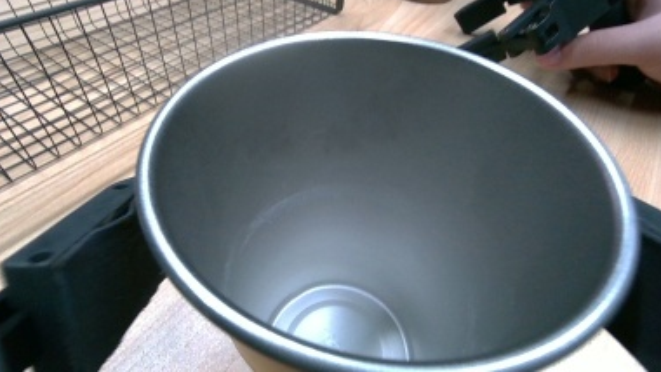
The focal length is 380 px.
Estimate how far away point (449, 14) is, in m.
0.393
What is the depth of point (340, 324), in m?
0.149
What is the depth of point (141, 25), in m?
0.346
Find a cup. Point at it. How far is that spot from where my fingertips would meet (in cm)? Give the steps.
Where the fingertips would meet: at (348, 188), depth ~ 11.4 cm
Cup: at (383, 207), depth ~ 13.0 cm
Ahead = object depth - fingertip depth = 13.0 - 11.4 = 1.6 cm
Right of the fingertips ~ 1.3 cm
Down from the fingertips ~ 0.8 cm
Straight-line distance = sqrt(ahead**2 + right**2 + down**2) = sqrt(1.6**2 + 1.3**2 + 0.8**2) = 2.2 cm
